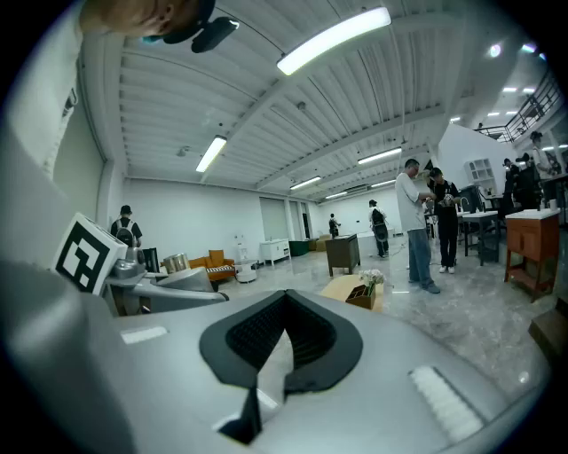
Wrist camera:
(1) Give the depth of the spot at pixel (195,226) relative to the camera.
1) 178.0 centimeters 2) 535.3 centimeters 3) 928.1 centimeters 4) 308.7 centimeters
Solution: 4
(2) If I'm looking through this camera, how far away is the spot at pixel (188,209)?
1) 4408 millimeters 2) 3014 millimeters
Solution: 2
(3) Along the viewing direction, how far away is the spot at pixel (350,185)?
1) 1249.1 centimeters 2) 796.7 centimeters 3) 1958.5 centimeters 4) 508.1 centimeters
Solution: 4
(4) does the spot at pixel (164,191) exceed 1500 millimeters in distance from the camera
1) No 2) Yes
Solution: 2
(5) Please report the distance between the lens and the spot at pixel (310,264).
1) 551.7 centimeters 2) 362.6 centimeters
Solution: 2
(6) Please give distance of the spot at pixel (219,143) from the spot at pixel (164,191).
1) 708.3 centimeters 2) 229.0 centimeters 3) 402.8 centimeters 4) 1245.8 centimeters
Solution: 2
